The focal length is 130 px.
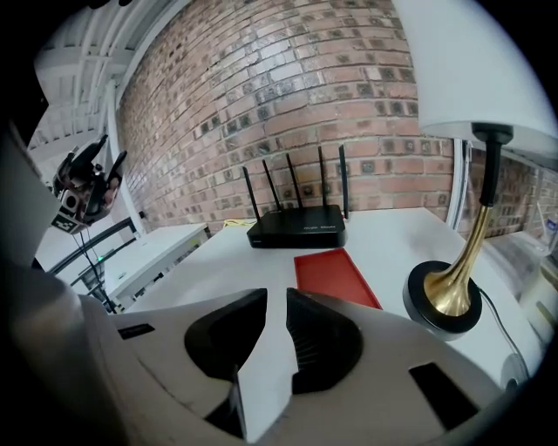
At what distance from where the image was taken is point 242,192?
23.22 inches

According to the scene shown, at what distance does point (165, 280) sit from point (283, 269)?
37.0 cm

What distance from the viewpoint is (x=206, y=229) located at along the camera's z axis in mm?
772

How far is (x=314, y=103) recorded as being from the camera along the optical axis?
342mm

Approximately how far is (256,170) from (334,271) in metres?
0.467

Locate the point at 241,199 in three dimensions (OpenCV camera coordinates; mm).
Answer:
(-178, -110, 609)

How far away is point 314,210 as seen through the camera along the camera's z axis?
42.2cm

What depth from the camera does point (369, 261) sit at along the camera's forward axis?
0.237m

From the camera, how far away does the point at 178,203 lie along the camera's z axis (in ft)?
2.640

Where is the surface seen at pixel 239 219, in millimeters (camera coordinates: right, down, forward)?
(-209, -20, 671)

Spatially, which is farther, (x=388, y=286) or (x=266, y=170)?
(x=266, y=170)

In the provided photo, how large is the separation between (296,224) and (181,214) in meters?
0.910

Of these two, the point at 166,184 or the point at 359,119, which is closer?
the point at 359,119

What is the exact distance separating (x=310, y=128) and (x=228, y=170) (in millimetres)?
390

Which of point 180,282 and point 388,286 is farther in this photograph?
point 180,282

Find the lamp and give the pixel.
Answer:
[453,287]

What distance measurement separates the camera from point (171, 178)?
72.4cm

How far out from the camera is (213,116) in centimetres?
46.3
